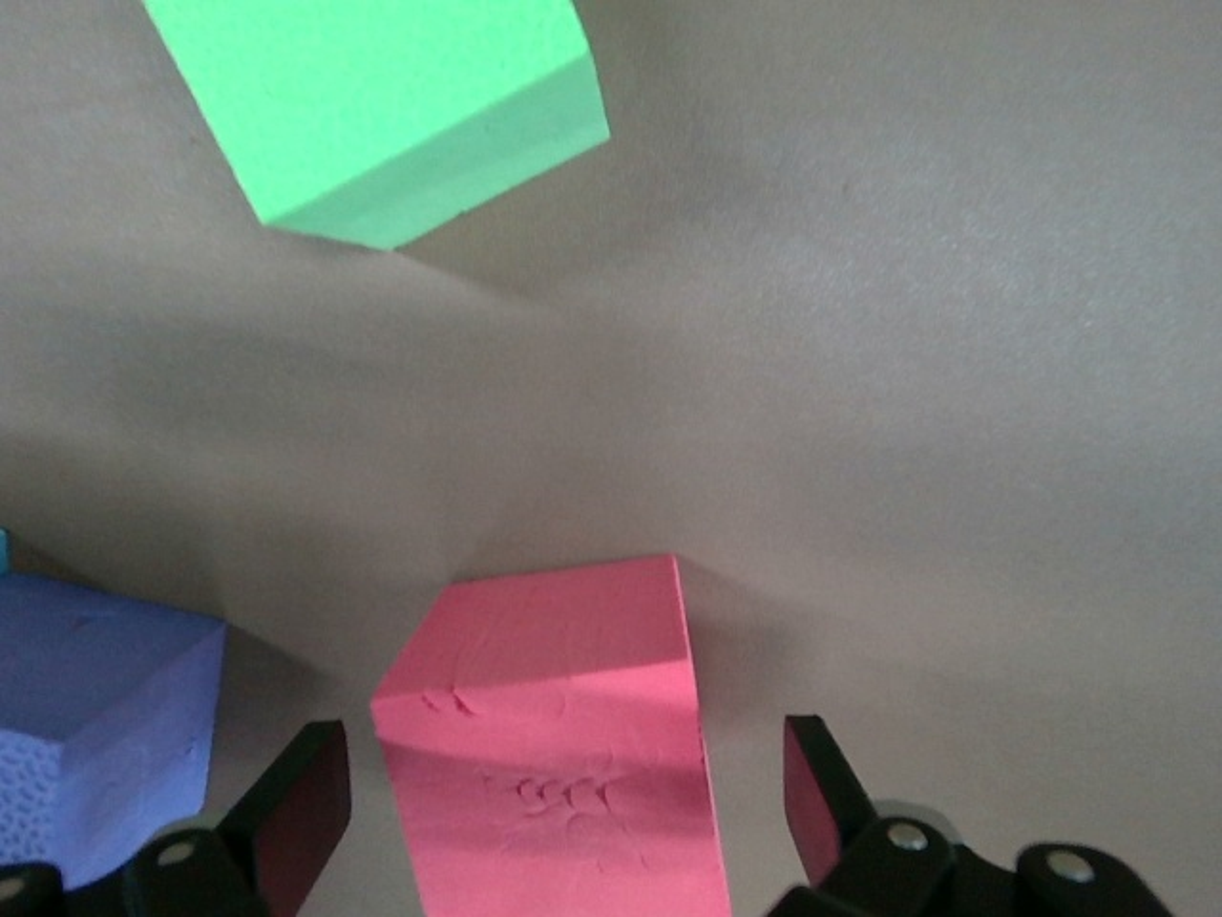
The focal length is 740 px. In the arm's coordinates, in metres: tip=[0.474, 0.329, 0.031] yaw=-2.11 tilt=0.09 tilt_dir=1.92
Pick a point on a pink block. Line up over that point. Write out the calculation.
Pink block: at (537, 715)
Spot straight below the gripper: (566, 730)
Error right in the image ≈ -0.002 m
Error up in the image ≈ 0.017 m
Image right, in the arm's axes = (cos(yaw), sin(yaw)) = (cos(-2.11), sin(-2.11)) = (-0.513, -0.858)
Image up, in the arm's axes = (-sin(yaw), cos(yaw)) = (0.858, -0.513)
Move = error right · image right + error up · image up = -0.002 · (-0.513, -0.858) + 0.017 · (0.858, -0.513) = (0.016, -0.007) m
New position = tip + move = (0.474, 0.329) + (0.016, -0.007) = (0.490, 0.322) m
Distance to move = √(0.016² + (-0.007)²) = 0.017 m
Lined up before moving (within 0.02 m)? 0.017 < 0.02, so yes
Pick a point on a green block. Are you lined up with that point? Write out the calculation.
Green block: at (367, 119)
Spot straight below the gripper: (566, 730)
Error right in the image ≈ -0.025 m
Error up in the image ≈ 0.120 m
Image right, in the arm's axes = (cos(yaw), sin(yaw)) = (cos(-2.11), sin(-2.11)) = (-0.513, -0.858)
Image up, in the arm's axes = (-sin(yaw), cos(yaw)) = (0.858, -0.513)
Move = error right · image right + error up · image up = -0.025 · (-0.513, -0.858) + 0.120 · (0.858, -0.513) = (0.116, -0.040) m
New position = tip + move = (0.474, 0.329) + (0.116, -0.040) = (0.590, 0.289) m
Distance to move = √(0.116² + (-0.040)²) = 0.123 m
Lined up (within 0.02 m)? 0.123 ≥ 0.02, so no
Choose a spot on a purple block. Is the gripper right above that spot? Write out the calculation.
Purple block: at (107, 677)
Spot straight below the gripper: (566, 730)
Error right in the image ≈ -0.105 m
Error up in the image ≈ 0.010 m
Image right, in the arm's axes = (cos(yaw), sin(yaw)) = (cos(-2.11), sin(-2.11)) = (-0.513, -0.858)
Image up, in the arm's axes = (-sin(yaw), cos(yaw)) = (0.858, -0.513)
Move = error right · image right + error up · image up = -0.105 · (-0.513, -0.858) + 0.010 · (0.858, -0.513) = (0.062, 0.085) m
New position = tip + move = (0.474, 0.329) + (0.062, 0.085) = (0.536, 0.414) m
Distance to move = √(0.062² + 0.085²) = 0.105 m
Lined up (within 0.02 m)? 0.105 ≥ 0.02, so no
